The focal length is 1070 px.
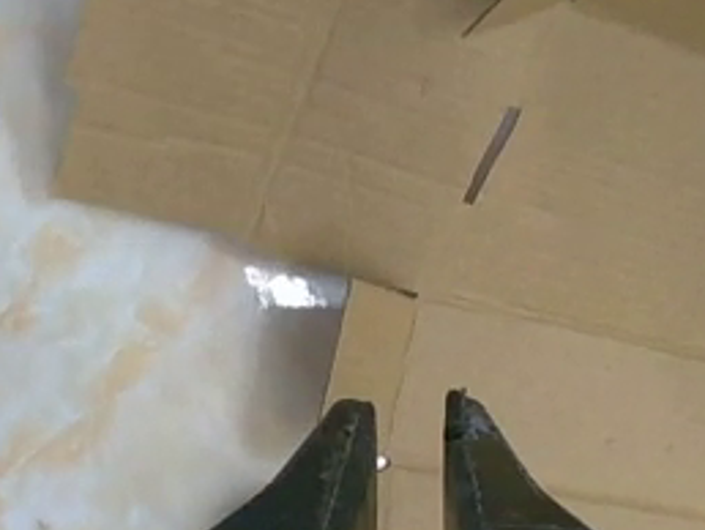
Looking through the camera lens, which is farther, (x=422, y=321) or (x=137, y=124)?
(x=422, y=321)

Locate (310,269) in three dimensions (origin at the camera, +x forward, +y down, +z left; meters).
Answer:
(0.297, 0.001, 0.012)

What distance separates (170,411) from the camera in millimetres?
278

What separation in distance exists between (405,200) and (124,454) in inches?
3.85

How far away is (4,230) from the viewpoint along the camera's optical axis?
0.268m

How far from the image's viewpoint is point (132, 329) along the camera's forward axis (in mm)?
277

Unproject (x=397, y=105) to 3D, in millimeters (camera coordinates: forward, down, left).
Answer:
(269, -40, -11)

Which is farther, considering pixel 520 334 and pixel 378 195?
pixel 520 334

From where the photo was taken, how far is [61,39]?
0.920 ft

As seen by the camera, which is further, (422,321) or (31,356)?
(422,321)

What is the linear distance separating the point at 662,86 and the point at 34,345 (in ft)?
0.571

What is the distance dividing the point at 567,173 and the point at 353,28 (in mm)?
73

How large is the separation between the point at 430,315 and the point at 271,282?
46 mm

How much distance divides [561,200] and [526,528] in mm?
205

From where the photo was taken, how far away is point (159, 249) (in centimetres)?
28.3

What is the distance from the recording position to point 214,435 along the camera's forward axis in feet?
0.923

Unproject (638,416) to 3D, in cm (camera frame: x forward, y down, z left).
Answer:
(32.7, 4.7, -8.9)

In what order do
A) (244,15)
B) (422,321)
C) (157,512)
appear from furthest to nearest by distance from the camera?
1. (422,321)
2. (157,512)
3. (244,15)

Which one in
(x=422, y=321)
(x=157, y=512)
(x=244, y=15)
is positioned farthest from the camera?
(x=422, y=321)

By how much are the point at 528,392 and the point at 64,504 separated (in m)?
0.135

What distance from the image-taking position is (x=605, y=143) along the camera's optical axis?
11.20 inches

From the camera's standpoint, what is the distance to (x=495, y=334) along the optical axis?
0.312 m

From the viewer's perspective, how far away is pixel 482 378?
0.310m
